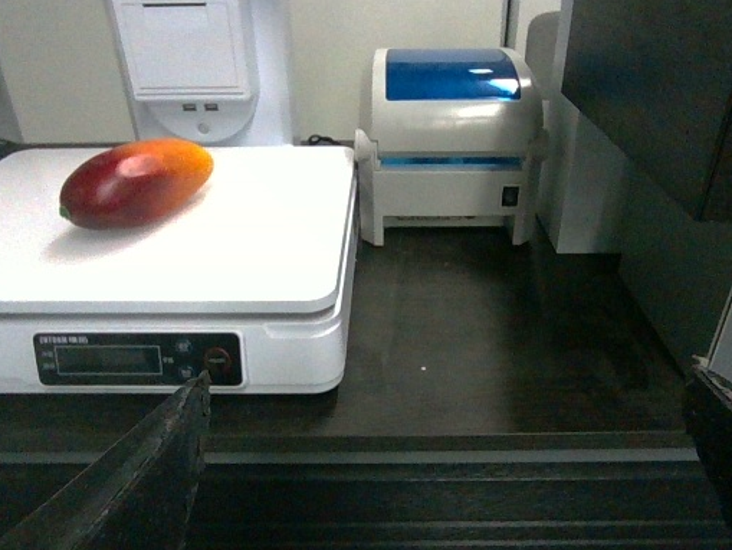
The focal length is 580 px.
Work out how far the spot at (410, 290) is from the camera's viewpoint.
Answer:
52.6 cm.
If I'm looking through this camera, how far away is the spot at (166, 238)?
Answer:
42.2 cm.
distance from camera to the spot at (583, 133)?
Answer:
50.0 cm.
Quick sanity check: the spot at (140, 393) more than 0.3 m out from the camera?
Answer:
Yep.
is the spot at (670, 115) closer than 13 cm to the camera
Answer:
Nope.
